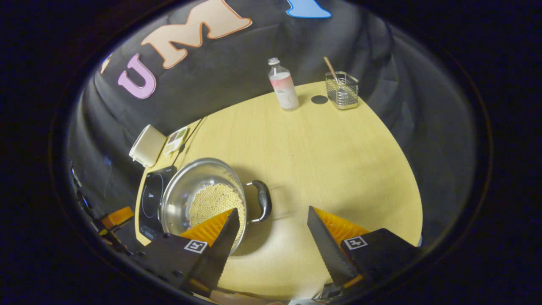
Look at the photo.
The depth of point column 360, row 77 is 38.0 centimeters.
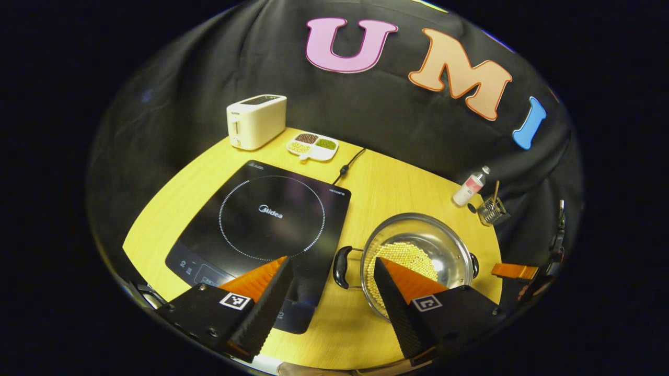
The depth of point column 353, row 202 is 39.0 centimeters.
